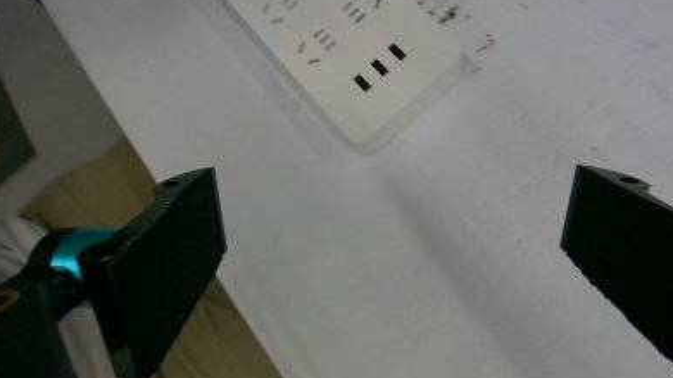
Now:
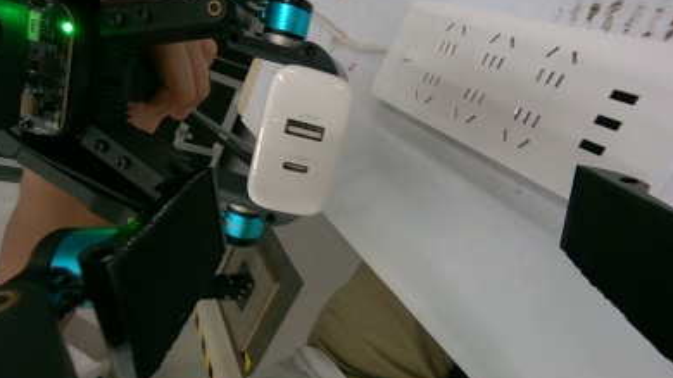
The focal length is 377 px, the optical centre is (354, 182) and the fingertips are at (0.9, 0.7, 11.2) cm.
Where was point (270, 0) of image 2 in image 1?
out of view
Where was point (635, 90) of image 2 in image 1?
[406, 50]
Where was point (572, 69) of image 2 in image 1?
[372, 13]
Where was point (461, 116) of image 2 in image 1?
[269, 14]
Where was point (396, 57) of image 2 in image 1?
out of view
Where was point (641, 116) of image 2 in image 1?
[401, 71]
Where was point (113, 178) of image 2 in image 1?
out of view
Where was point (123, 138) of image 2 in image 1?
out of view
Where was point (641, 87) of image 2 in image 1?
[410, 49]
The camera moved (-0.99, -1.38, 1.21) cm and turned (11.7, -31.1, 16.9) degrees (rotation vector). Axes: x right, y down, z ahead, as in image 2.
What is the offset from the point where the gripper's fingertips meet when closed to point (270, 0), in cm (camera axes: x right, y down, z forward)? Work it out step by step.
In image 1: out of view, so can't triangulate
Depth by eye ≈ 13.0 cm
Right of the camera = (x − centre x) × depth / focal length = (270 − 354) × 13.0 / 377 = -2.9 cm
Down from the camera = (y − centre y) × depth / focal length = (0 − 182) × 13.0 / 377 = -6.3 cm
Offset = (right, down, depth) − fingertips = (-2.9, -6.3, 13.0) − (0.9, 0.7, 11.2) = (-3.8, -7.0, 1.8) cm
Is that point where the fingertips would close? no
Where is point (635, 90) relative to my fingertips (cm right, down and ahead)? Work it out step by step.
In image 1: (406, 50)
Lens distortion: small, but the shift is too small to rely on once the turn is undone
Depth by eye ≈ 18.2 cm
Right of the camera = (x − centre x) × depth / focal length = (635 − 354) × 18.2 / 377 = 13.6 cm
Down from the camera = (y − centre y) × depth / focal length = (90 − 182) × 18.2 / 377 = -4.4 cm
Offset = (right, down, depth) − fingertips = (13.6, -4.4, 18.2) − (0.9, 0.7, 11.2) = (12.7, -5.1, 7.0) cm
Is that point where the fingertips would close? no
